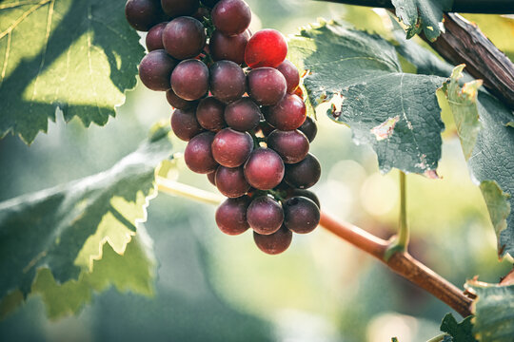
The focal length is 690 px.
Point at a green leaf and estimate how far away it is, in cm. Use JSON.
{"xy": [373, 94], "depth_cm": 32.3}
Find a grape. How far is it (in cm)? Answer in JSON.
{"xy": [184, 37], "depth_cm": 29.6}
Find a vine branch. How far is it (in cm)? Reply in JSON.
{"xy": [359, 242], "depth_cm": 40.5}
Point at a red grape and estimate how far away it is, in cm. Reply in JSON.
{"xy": [266, 48], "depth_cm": 30.1}
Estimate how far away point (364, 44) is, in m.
0.368
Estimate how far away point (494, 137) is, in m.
0.333
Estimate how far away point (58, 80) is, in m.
0.371
